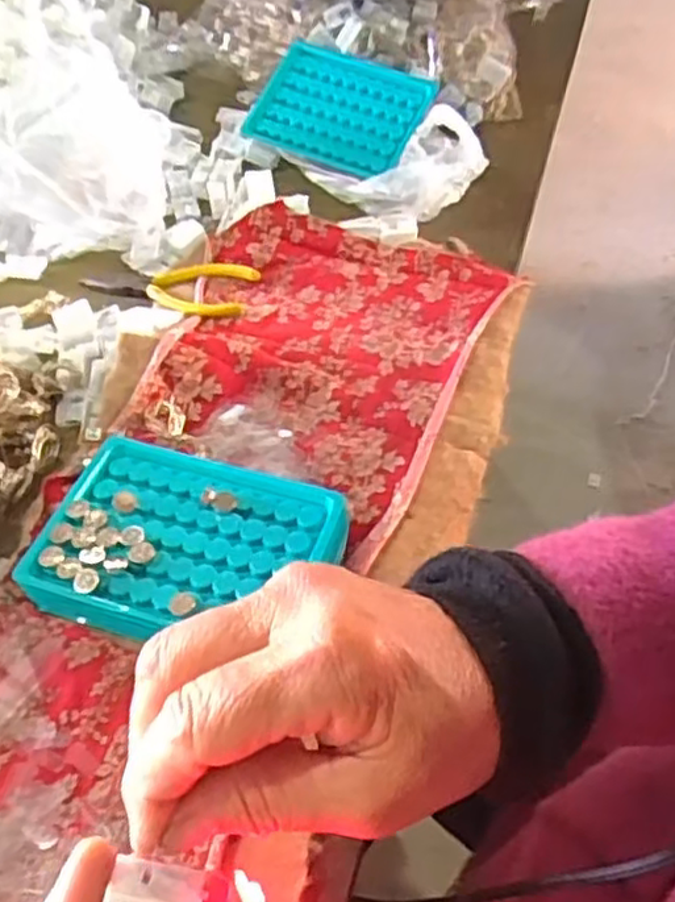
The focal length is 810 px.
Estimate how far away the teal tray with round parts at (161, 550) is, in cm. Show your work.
Opposite edges: (67, 494), (340, 563)
True size across the line of sight ≈ 13.7 cm
Size in pixels = √((340 − 67)² + (563 − 494)²) = 282 px
Distance from the camera = focal length × true size ÷ size in pixels = 810 × 13.7 ÷ 282 = 39.4 cm
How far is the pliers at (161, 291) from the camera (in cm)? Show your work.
Opposite edges: (82, 282), (259, 282)
True size across the line of sight ≈ 12.0 cm
Size in pixels = 259 − 82 = 177 px
Distance from the camera = focal length × true size ÷ size in pixels = 810 × 12.0 ÷ 177 = 54.9 cm
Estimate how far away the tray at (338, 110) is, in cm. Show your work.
Opposite edges: (264, 85), (415, 134)
True size across the line of sight ≈ 12.5 cm
Size in pixels = √((415 − 264)² + (134 − 85)²) = 159 px
Distance from the camera = focal length × true size ÷ size in pixels = 810 × 12.5 ÷ 159 = 63.7 cm
